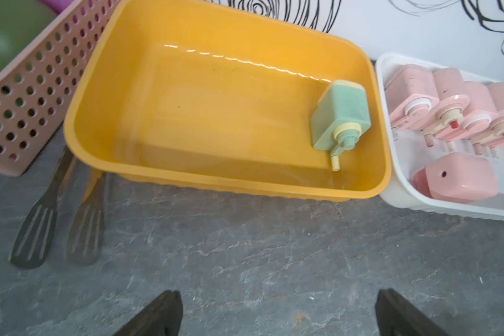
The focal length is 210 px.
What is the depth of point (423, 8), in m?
0.394
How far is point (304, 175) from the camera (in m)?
0.310
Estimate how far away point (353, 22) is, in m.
0.418
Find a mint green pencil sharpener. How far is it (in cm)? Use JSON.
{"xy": [341, 121], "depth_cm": 26.4}
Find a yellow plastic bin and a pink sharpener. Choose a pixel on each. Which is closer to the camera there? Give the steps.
Yellow plastic bin: pixel (205, 80), depth ≈ 32.6 cm
Pink sharpener: pixel (458, 179), depth ≈ 27.6 cm
Compare the depths: 27.6 < 32.6
Closer: pink sharpener
